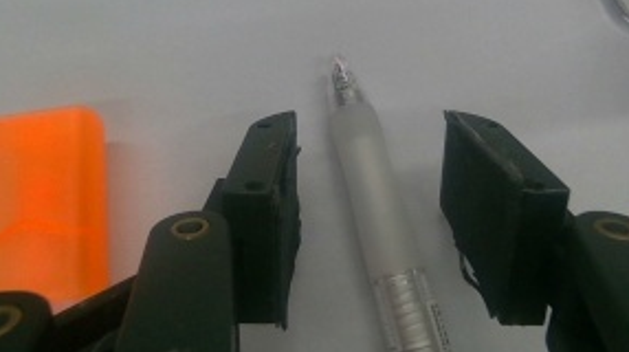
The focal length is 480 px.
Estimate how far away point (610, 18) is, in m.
0.14
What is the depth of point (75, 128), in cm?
10.0
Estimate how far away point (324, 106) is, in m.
0.12
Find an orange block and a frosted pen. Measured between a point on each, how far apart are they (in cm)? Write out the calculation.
Orange block: pixel (40, 201), depth: about 9.2 cm
Frosted pen: pixel (381, 221), depth: about 10.4 cm
Offset in the image plane: about 6.8 cm
Depth offset = 10.4 - 9.2 = 1.2 cm
Total distance = sqrt(offset in the image plane^2 + depth offset^2) = sqrt(6.8^2 + 1.2^2) = 6.9 cm
